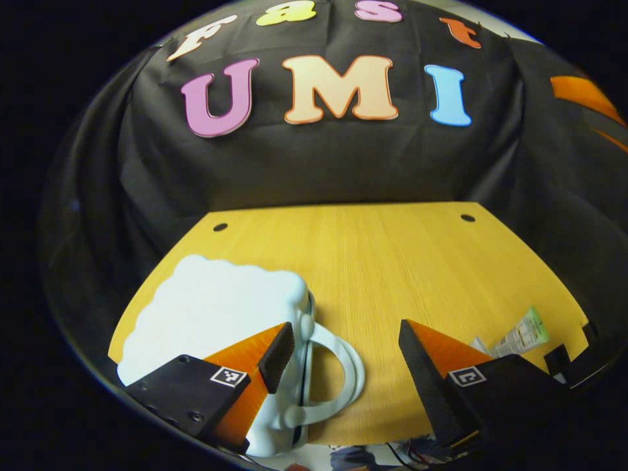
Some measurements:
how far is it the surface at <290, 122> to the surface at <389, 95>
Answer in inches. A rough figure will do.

About 13 inches.

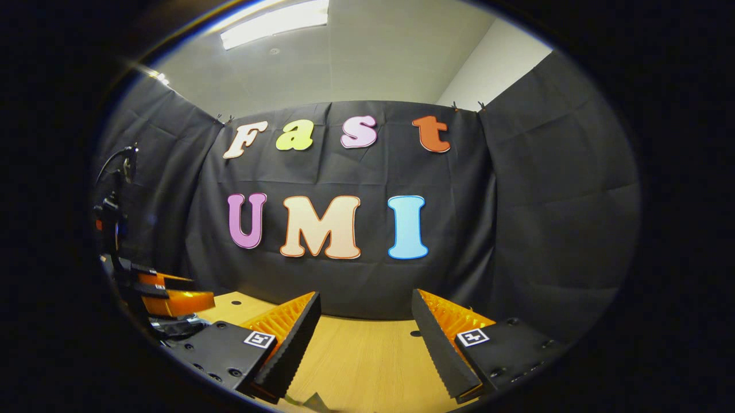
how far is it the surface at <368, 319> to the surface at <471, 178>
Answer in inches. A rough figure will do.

About 36 inches.

